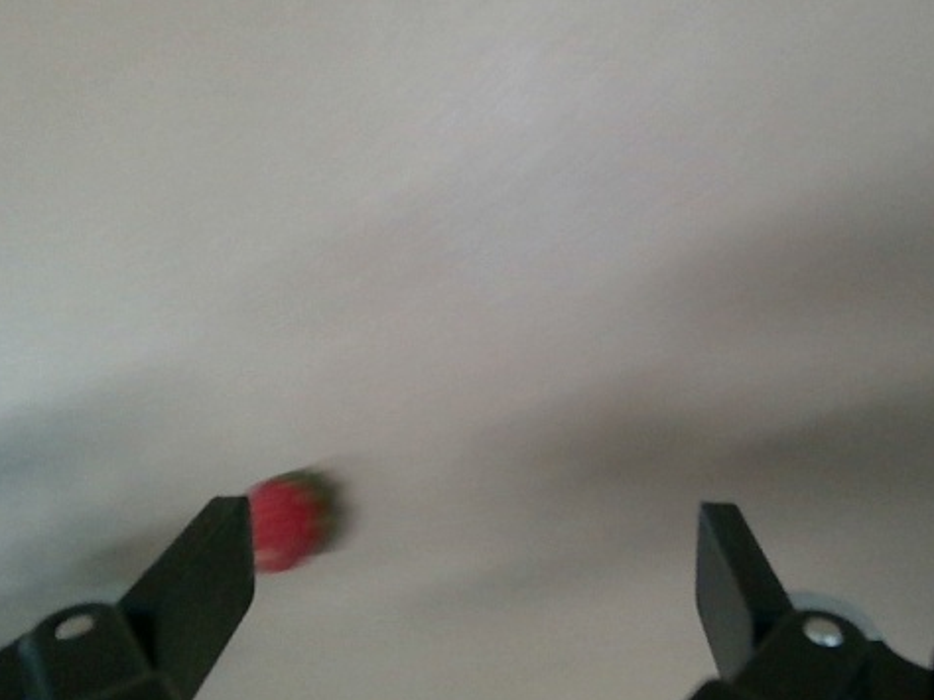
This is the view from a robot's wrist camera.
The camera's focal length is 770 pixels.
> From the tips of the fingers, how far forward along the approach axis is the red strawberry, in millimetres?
The red strawberry: 104 mm.
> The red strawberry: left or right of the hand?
Left, judging by the image.
